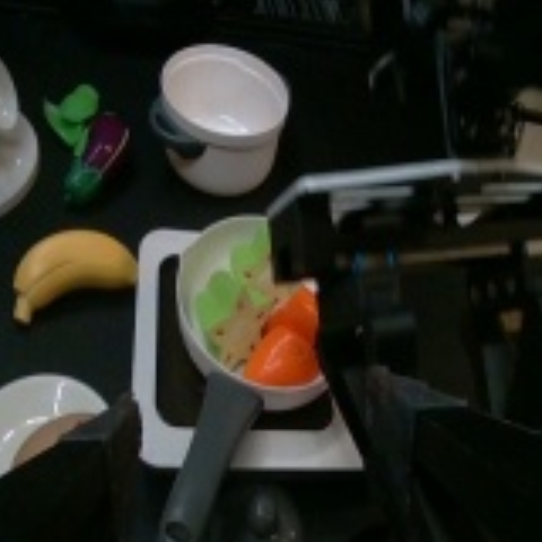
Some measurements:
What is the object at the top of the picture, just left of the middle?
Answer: A white pot
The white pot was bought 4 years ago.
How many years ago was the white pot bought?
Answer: 4 years ago
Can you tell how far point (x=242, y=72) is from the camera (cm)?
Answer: 52.8
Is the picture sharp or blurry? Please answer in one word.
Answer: Blurry
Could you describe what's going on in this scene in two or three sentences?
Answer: Toy-like food and cookware are laid out on a black surface, with a pan holding green and orange pieces resting on a white-framed stand. Around it are a pot, a banana, an eggplant and some white dishes. Dark robotic parts reach into the view from the right and the bottom.
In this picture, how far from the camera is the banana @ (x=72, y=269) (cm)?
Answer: 37.7
